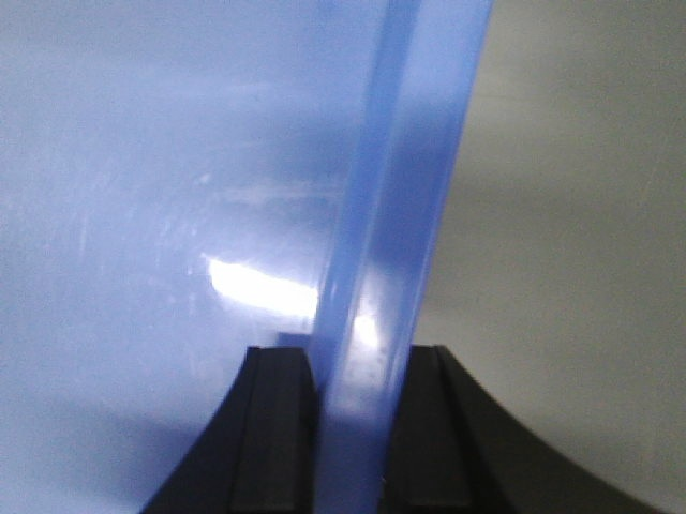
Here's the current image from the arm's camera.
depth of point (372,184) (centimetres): 13.0
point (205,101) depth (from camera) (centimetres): 16.4
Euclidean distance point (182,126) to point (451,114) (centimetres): 10.0
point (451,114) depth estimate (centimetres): 9.2
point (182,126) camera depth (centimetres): 16.4
